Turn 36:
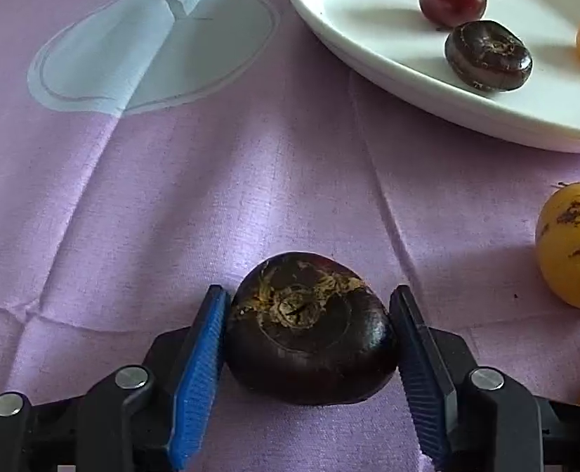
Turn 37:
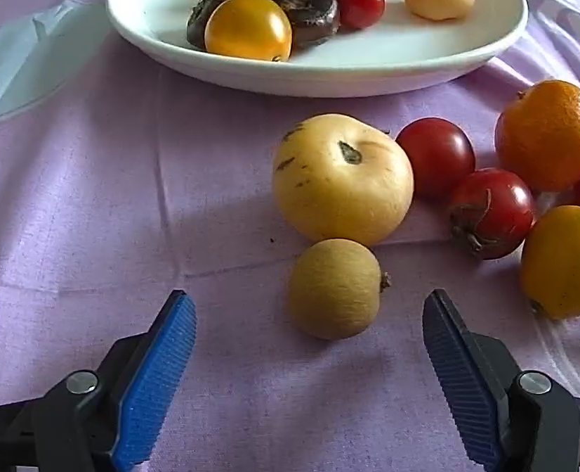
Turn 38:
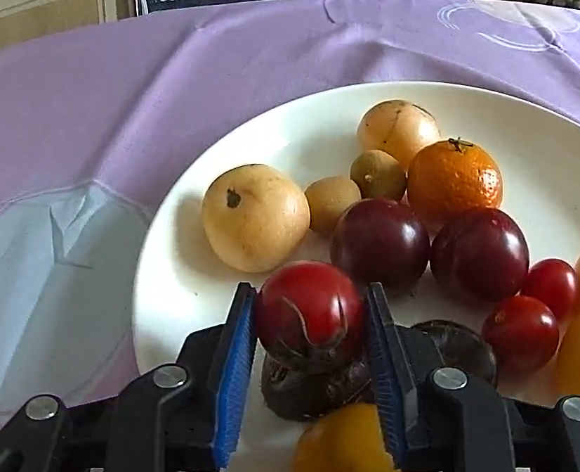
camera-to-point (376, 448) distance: 103 mm.
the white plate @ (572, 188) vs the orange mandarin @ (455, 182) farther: The white plate.
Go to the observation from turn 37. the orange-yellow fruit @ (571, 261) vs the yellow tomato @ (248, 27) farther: The yellow tomato.
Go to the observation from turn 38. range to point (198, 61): 365 mm.
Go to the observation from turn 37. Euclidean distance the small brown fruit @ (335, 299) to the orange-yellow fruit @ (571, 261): 73 mm.
